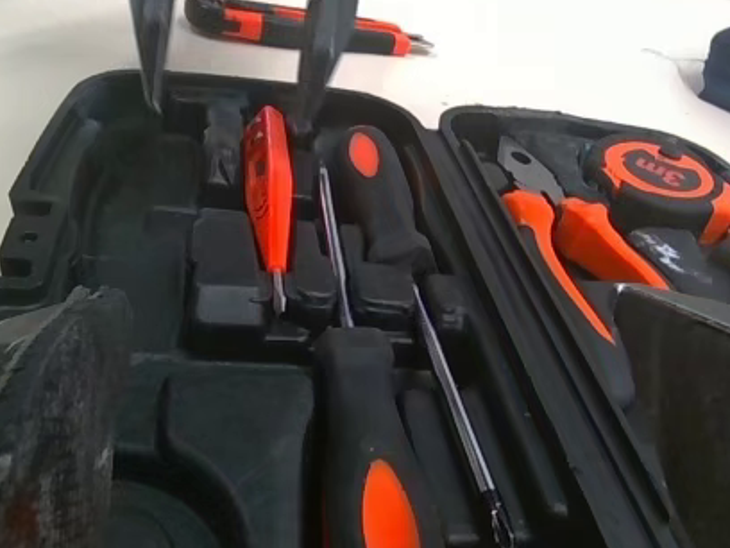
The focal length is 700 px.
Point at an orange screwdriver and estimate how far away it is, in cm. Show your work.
Pixel: (267, 181)
Edges: (246, 209), (294, 209)
Apparent size = 294 − 246 = 48 px
Physical size ≈ 1.6 cm
Distance = focal length × physical size ÷ apparent size = 700 × 1.6 ÷ 48 = 23.3 cm
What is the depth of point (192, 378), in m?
0.167
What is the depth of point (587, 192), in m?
0.280
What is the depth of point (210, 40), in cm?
40.0
